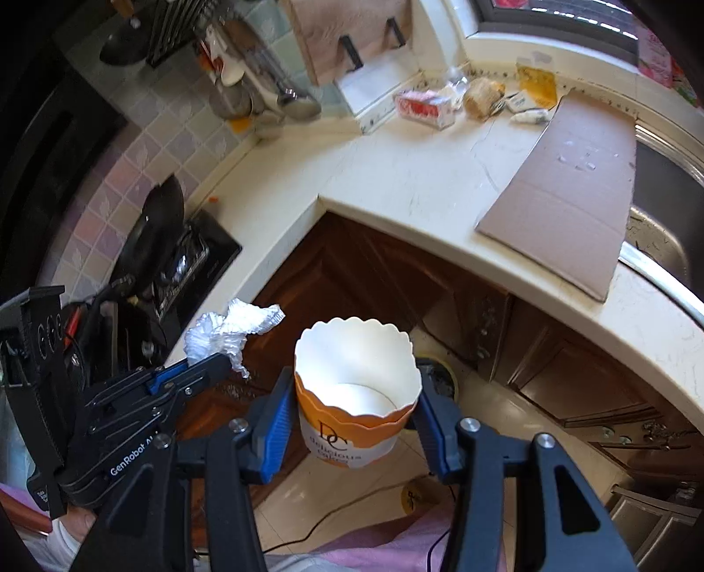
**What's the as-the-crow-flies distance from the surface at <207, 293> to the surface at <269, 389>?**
29.9 centimeters

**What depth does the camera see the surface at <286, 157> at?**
59.3 centimeters

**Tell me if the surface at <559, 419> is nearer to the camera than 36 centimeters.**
No

